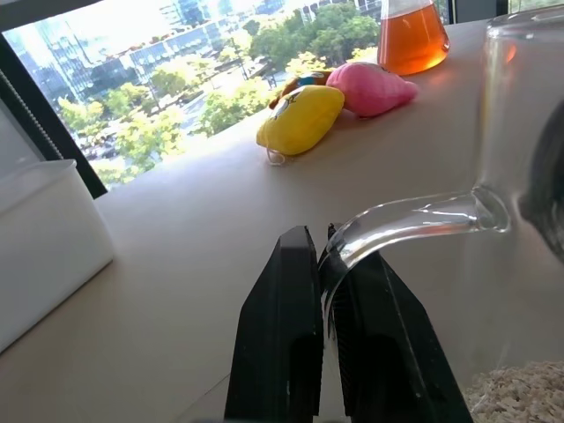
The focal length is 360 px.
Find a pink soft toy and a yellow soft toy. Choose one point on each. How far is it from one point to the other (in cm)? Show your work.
Pink soft toy: at (370, 88), depth ≈ 37.1 cm
Yellow soft toy: at (304, 117), depth ≈ 35.8 cm
Offset across the image ≈ 7.8 cm
Depth offset = 37.1 − 35.8 = 1.3 cm
Straight-line distance = √(offset across the image² + depth offset²) = √(7.8² + 1.3²) = 7.9 cm
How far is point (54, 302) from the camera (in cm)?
25.7
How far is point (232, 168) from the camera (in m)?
0.397
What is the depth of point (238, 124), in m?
0.535
